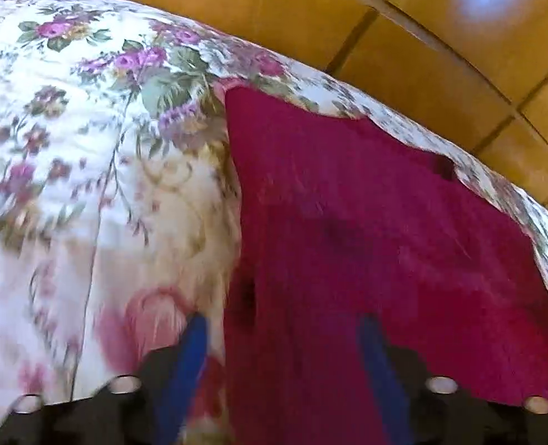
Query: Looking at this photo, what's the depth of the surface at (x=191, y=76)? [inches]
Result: 12 inches
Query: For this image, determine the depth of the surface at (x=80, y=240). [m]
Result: 0.16 metres
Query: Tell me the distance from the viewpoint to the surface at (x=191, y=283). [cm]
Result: 18 centimetres
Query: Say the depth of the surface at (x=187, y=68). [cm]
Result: 30 centimetres
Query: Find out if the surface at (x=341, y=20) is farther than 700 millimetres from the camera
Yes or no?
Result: no
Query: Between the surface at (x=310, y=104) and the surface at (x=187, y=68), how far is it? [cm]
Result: 14 centimetres
